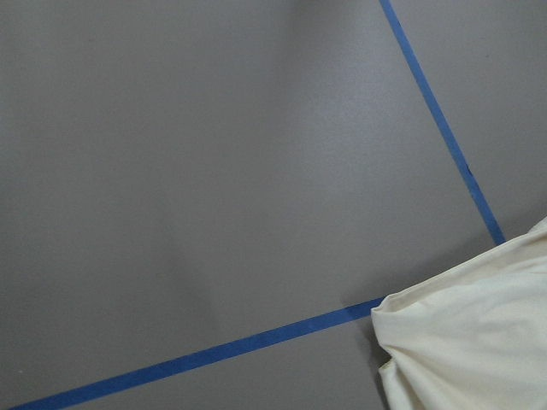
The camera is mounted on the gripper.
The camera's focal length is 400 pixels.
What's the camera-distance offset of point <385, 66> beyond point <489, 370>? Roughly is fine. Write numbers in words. Eight centimetres
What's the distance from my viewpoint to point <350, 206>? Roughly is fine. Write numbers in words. Thirty-two centimetres
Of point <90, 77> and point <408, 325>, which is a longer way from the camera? Point <90, 77>
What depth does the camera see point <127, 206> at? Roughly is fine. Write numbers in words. Thirty-one centimetres
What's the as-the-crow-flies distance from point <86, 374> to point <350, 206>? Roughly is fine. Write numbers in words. Twenty-three centimetres
